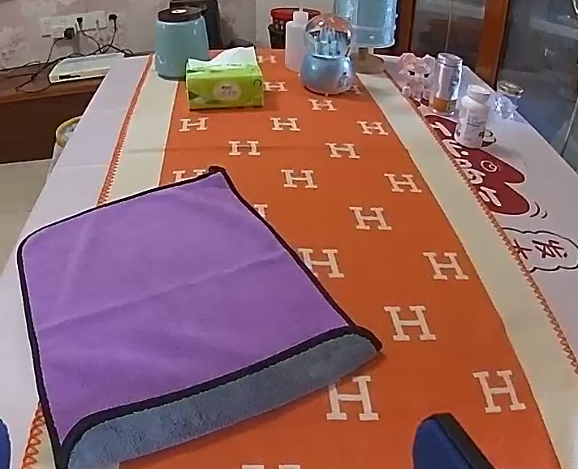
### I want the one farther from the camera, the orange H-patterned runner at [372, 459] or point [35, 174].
point [35, 174]

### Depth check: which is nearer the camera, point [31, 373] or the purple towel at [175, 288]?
point [31, 373]

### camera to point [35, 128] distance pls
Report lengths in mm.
2106

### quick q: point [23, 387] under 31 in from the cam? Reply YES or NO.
YES

